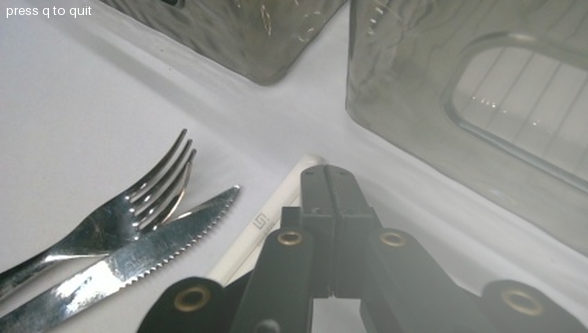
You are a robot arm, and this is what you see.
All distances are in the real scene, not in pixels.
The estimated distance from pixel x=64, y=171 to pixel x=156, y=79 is 5.9 cm.
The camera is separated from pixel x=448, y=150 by 9.6 cm.
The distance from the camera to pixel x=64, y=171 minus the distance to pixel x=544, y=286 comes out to 4.3 cm.
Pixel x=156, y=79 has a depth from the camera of 14.9 cm.
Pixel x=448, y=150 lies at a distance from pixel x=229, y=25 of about 8.9 cm.
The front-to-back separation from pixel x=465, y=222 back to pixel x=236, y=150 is 2.4 cm.
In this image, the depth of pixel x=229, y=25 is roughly 11.1 cm.
